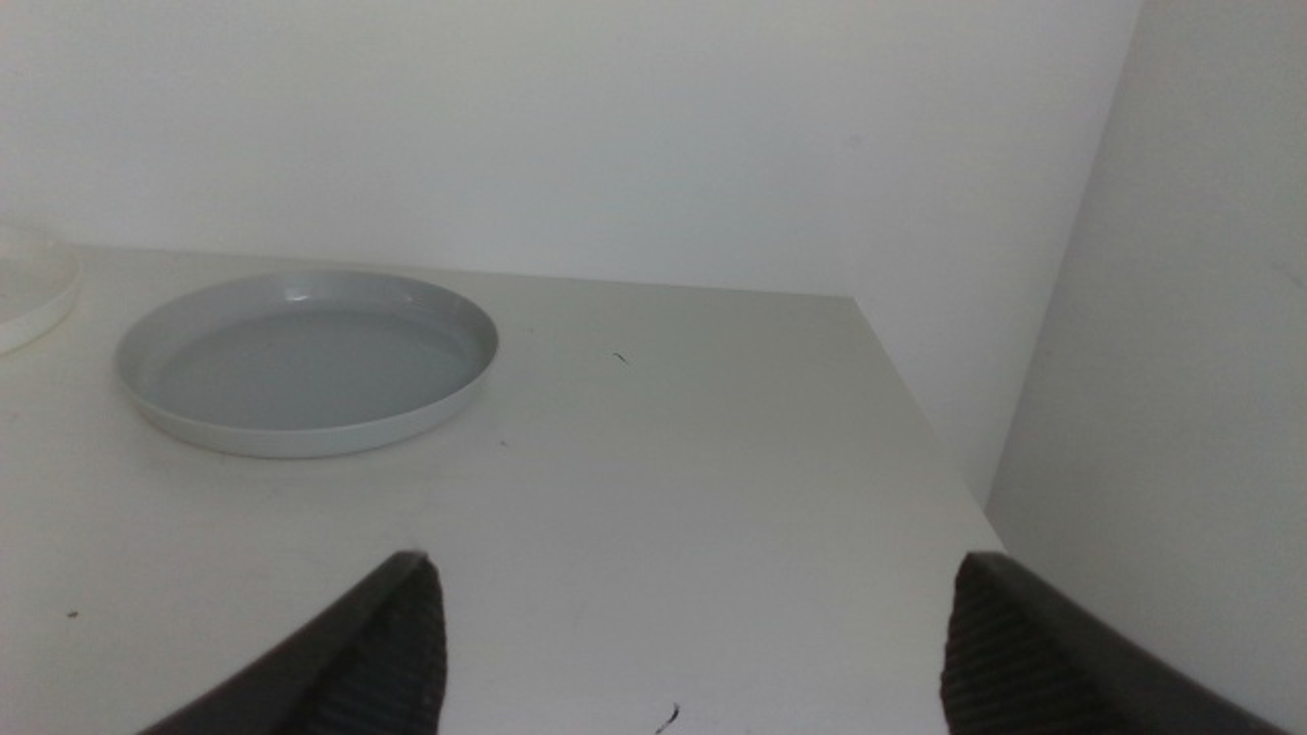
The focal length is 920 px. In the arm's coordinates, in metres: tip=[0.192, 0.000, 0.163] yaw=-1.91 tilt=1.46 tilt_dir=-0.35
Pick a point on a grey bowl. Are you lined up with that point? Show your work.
Grey bowl: pixel (307, 366)
Going straight down, the gripper lands: below the picture
Error right in the picture ≈ -0.179 m
Error up in the picture ≈ 0.352 m
Picture right, in the arm's axes = (cos(yaw), sin(yaw)) = (cos(-1.91), sin(-1.91)) = (-0.333, -0.943)
Picture up, in the arm's axes = (-sin(yaw), cos(yaw)) = (0.943, -0.333)
Move = error right × picture right + error up × picture up = -0.179 × (-0.333, -0.943) + 0.352 × (0.943, -0.333) = (0.392, 0.052) m
Goal = tip + move = (0.192, 0.000) + (0.392, 0.052) = (0.584, 0.052) m
Length of the move = √(0.392² + 0.052²) = 0.395 m
Lined up (within 0.02 m)? 0.395 ≥ 0.02, so no
